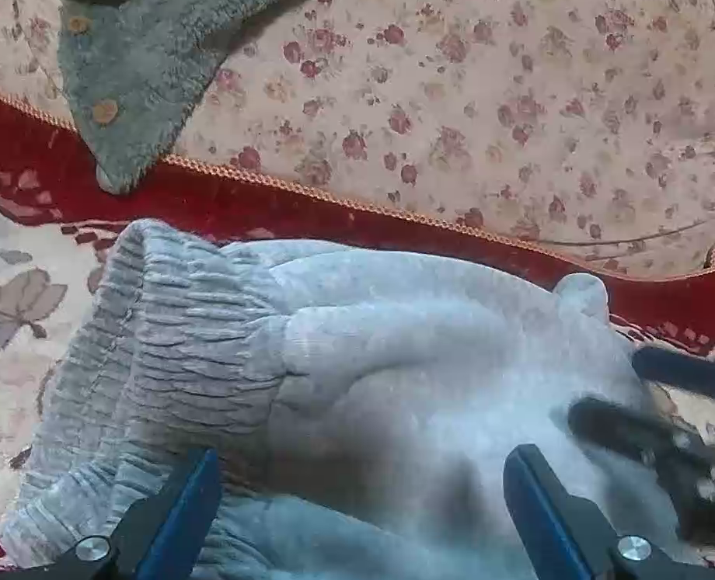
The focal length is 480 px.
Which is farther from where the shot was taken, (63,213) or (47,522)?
(63,213)

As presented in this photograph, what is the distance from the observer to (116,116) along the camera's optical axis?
0.435 meters

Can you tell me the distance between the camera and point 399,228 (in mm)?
520

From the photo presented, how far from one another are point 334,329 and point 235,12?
1.414 feet

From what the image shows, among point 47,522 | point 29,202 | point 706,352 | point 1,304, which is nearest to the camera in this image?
point 47,522

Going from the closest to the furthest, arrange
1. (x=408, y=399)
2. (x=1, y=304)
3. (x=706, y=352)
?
(x=408, y=399) < (x=1, y=304) < (x=706, y=352)

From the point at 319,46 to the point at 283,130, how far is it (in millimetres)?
111

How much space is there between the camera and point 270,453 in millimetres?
127

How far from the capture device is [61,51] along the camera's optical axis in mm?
415

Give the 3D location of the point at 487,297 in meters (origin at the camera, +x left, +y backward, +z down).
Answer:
(-0.054, -0.195, 0.003)

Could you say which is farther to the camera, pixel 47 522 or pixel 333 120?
pixel 333 120

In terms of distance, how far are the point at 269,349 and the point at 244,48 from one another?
1.534ft

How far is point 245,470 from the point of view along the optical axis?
126 millimetres

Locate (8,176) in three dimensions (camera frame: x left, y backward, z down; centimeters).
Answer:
(36.8, -39.9, -12.7)

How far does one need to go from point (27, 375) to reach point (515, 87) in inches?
22.64

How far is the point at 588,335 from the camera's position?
21.2 centimetres

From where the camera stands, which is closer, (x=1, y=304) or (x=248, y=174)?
(x=1, y=304)

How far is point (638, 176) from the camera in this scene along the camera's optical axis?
58.3 cm

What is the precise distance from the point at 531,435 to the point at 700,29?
760 mm

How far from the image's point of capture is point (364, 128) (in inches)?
19.83

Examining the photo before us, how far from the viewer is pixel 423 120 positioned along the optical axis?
514 millimetres

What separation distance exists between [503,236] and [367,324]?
1.464 ft

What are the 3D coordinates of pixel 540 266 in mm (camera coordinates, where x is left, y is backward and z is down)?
(-222, -551, -30)
